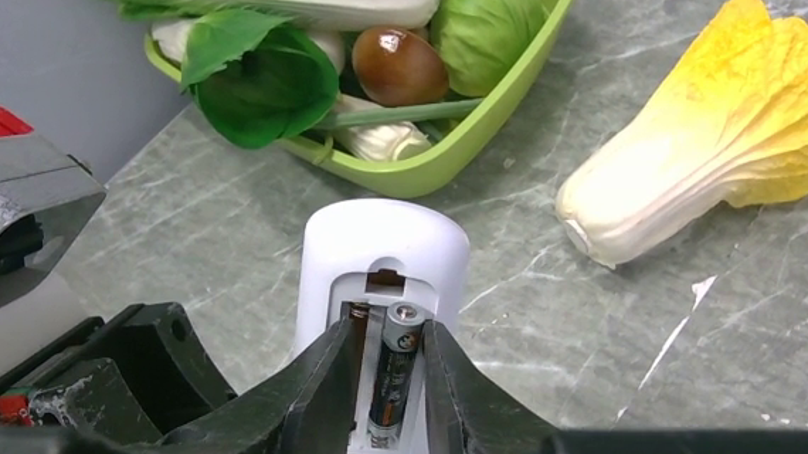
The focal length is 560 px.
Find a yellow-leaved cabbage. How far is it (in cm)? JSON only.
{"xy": [709, 126], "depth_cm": 34.8}
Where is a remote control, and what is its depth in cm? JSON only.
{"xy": [383, 247], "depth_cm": 14.4}
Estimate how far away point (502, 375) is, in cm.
39.1
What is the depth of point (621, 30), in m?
0.505
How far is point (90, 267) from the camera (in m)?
0.517
